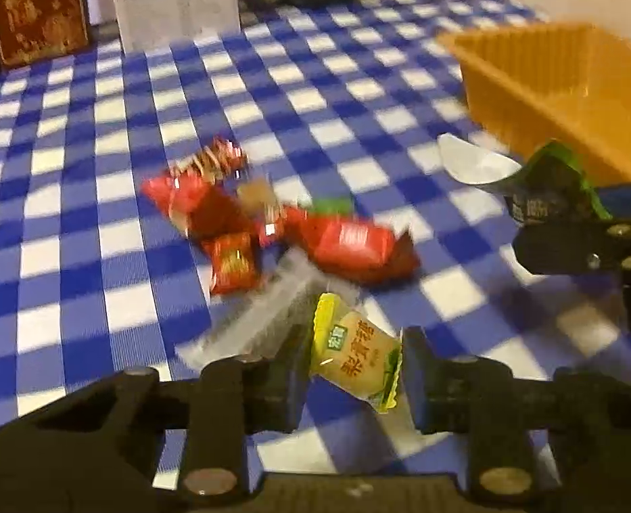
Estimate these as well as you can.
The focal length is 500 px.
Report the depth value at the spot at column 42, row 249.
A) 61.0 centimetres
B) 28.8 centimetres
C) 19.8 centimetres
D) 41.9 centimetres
B
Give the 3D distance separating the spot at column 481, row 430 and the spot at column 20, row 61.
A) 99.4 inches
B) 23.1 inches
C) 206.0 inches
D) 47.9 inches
B
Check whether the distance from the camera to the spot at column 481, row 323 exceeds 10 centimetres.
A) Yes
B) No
A
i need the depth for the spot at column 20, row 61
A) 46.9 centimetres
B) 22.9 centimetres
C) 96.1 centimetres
A
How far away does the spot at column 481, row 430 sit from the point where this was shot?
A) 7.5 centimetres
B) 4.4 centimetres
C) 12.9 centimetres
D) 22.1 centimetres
A
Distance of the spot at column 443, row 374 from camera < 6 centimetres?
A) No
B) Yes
A
